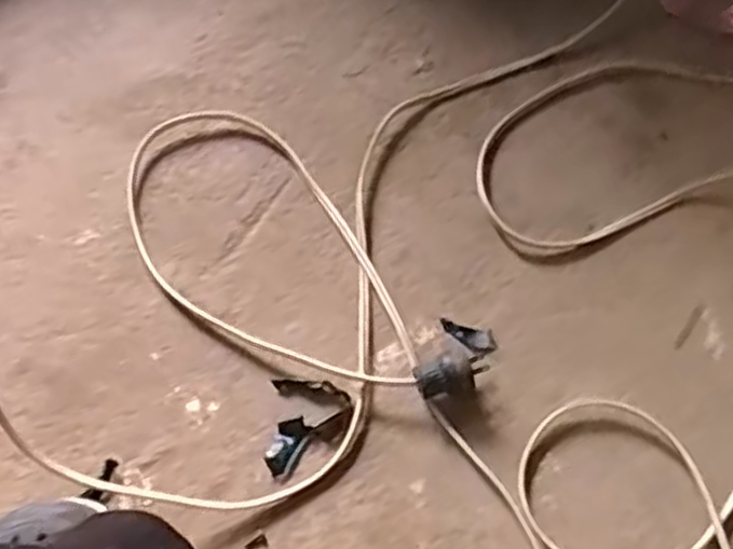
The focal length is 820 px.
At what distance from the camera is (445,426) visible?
2.068 feet

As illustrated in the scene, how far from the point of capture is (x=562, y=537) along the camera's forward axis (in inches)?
23.32

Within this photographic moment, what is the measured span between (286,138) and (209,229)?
11.1 cm

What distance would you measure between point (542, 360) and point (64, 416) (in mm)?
382

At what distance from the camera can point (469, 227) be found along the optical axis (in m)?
0.699

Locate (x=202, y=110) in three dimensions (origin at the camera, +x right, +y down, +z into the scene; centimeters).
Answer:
(-15.1, -15.1, 76.2)

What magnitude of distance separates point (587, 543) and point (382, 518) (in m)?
0.151

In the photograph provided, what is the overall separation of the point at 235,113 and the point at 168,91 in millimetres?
72

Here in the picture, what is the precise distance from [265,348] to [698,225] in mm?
372

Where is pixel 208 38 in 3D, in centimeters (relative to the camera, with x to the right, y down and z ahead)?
(-15.1, -22.7, 79.5)

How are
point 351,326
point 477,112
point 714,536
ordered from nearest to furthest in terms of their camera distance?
point 714,536
point 351,326
point 477,112

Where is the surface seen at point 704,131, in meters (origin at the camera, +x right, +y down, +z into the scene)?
(0.290, -0.123, 0.698)

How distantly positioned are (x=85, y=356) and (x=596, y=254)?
429 millimetres

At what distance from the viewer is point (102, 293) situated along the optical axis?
702 millimetres

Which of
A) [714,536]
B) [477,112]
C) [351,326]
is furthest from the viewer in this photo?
[477,112]

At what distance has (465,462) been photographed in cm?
61.9

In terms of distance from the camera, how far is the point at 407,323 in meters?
0.668

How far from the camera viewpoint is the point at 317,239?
2.326ft

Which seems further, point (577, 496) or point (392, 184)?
point (392, 184)

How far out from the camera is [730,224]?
67.0 cm

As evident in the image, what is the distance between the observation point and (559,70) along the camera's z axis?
0.733 m

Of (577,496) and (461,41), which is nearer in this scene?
(577,496)

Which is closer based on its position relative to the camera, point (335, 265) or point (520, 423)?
point (520, 423)
